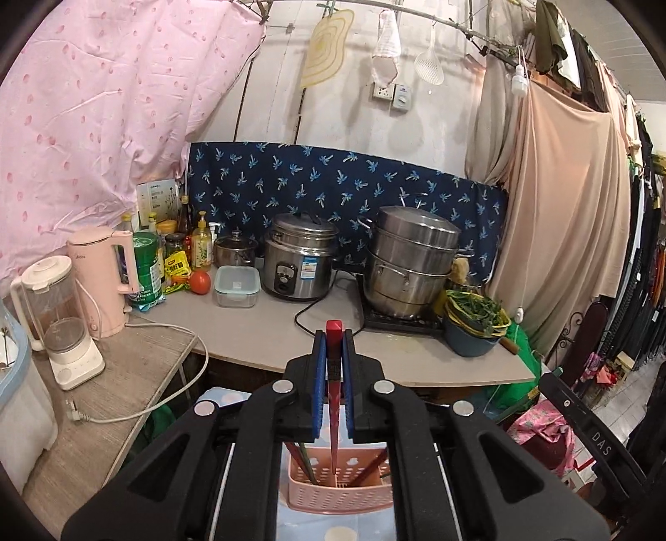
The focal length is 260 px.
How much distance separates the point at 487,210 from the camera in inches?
37.58

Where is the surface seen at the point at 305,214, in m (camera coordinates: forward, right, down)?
(0.907, -0.101, -0.200)

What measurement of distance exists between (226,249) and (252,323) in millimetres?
366

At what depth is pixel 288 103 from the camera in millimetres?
943

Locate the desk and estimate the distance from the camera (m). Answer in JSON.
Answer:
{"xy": [267, 333], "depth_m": 0.664}

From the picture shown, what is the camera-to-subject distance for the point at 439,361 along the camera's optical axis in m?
0.675

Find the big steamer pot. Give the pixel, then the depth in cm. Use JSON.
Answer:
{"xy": [410, 260], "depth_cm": 70.3}

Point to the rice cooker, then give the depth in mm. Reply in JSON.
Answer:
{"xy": [301, 262], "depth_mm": 783}

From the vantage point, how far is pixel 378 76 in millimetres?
723

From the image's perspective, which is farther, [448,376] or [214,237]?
[214,237]

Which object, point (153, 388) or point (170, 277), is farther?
point (170, 277)

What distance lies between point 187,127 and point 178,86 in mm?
198

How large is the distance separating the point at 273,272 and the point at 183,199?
47.6cm

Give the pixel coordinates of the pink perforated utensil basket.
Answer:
(339, 485)

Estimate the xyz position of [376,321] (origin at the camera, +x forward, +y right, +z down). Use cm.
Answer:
(76.3, 13.0, 15.8)

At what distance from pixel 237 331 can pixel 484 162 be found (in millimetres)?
1198

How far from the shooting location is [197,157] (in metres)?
0.927

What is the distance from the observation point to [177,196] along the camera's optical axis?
948 millimetres

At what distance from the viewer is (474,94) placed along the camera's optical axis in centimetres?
90.8

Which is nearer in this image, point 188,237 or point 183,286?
point 183,286

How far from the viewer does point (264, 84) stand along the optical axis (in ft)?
2.960
